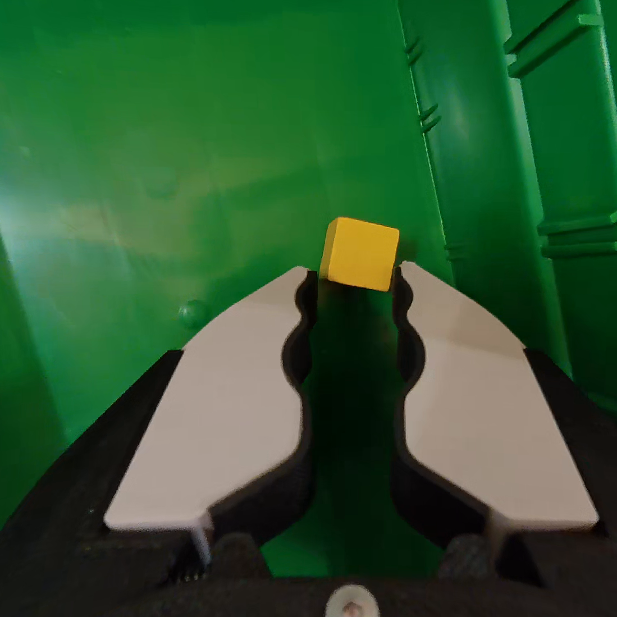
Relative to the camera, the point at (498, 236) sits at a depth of 13 cm.
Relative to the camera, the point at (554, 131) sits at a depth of 10 cm.
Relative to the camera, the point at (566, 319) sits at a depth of 11 cm.
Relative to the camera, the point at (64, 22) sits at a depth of 14 cm.
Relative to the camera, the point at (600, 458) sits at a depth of 7 cm.
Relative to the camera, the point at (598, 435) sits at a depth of 7 cm.
